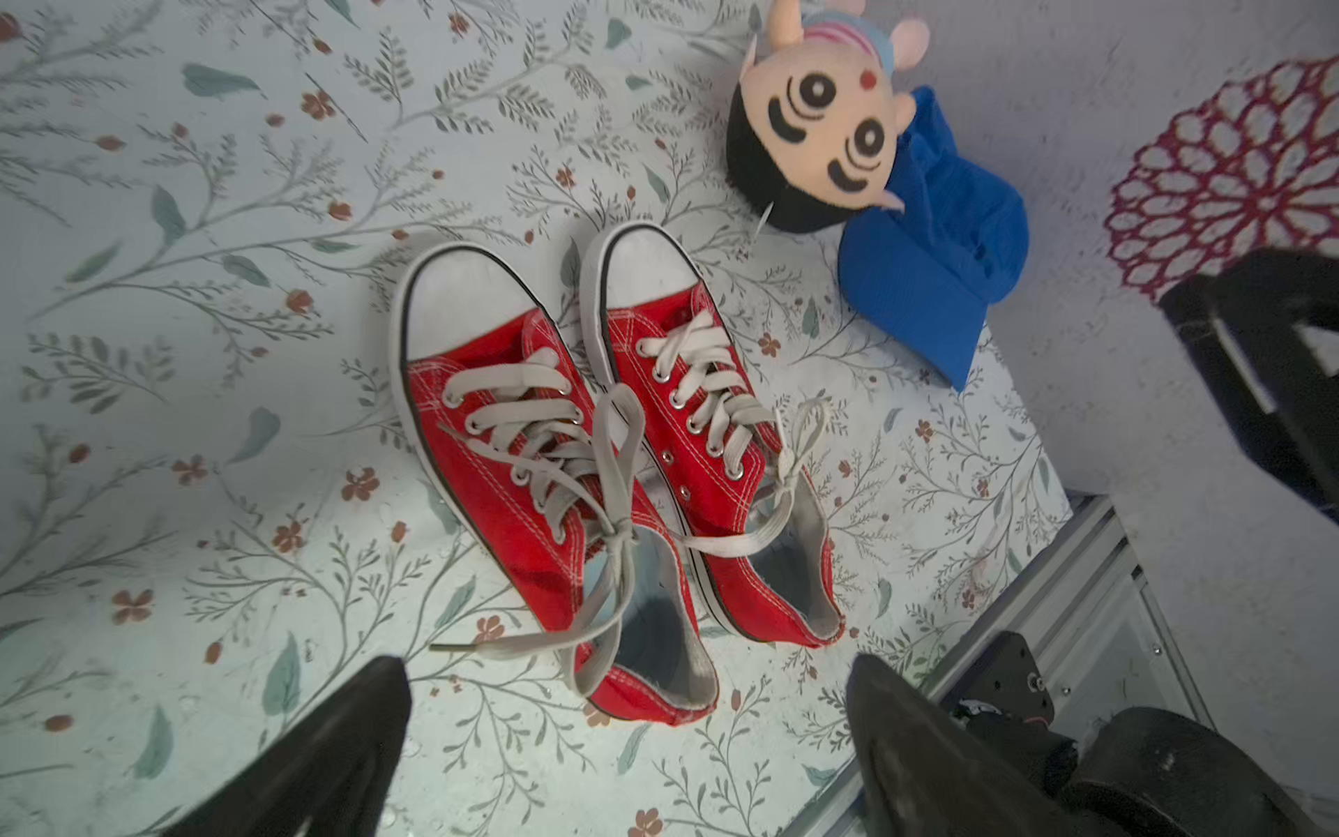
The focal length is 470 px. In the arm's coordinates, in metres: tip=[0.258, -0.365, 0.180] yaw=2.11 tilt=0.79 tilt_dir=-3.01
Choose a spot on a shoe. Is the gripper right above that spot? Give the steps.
Shoe: at (527, 469)
Where the gripper would land: (531, 603)
Error right in the image ≈ -0.007 m
Error up in the image ≈ 0.053 m
Image right, in the arm's axes = (cos(yaw), sin(yaw)) = (cos(2.11), sin(2.11)) = (-0.513, 0.858)
Image up, in the arm's axes = (-sin(yaw), cos(yaw)) = (-0.858, -0.513)
Move = error right * image right + error up * image up = -0.007 * (-0.513, 0.858) + 0.053 * (-0.858, -0.513) = (-0.042, -0.033) m
New position = tip + move = (0.258, -0.365) + (-0.042, -0.033) = (0.216, -0.398) m
Length of the move = sqrt((-0.042)^2 + (-0.033)^2) = 0.053 m
Lined up (within 0.02 m)? 0.053 >= 0.02, so no
